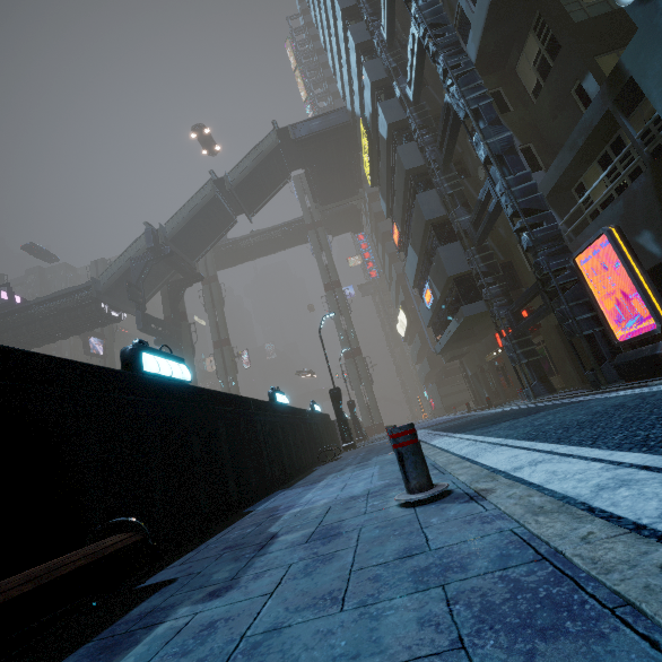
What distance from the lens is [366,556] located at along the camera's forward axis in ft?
6.64

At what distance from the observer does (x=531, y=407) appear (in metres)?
10.6

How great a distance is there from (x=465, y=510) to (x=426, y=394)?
4821cm

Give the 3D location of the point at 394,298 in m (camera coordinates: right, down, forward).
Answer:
(9.15, -4.63, 51.51)

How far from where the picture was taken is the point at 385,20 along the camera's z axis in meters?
17.3

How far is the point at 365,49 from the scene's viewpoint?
2067 centimetres

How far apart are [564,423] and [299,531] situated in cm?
413

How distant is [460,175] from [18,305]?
3625 cm

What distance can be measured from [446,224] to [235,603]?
58.6ft

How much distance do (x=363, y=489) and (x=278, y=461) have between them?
418cm

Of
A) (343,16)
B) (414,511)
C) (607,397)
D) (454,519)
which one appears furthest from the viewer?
(343,16)

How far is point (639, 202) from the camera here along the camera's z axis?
8906 millimetres

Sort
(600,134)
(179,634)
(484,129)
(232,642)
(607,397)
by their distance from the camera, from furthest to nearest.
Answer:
1. (484,129)
2. (600,134)
3. (607,397)
4. (179,634)
5. (232,642)

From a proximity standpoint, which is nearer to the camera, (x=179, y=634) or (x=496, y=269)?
(x=179, y=634)

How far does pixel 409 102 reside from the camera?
713 inches

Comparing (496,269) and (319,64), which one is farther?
(319,64)

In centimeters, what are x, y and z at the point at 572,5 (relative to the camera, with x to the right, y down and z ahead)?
(805, -1088, 1184)

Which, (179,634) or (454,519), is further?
(454,519)

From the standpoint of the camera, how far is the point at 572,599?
111cm

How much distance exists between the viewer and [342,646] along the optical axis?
1.22 meters

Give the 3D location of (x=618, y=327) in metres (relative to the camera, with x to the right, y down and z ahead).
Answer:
(7.12, -0.10, 8.87)

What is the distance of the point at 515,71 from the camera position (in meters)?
14.5

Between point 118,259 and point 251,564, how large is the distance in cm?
3493
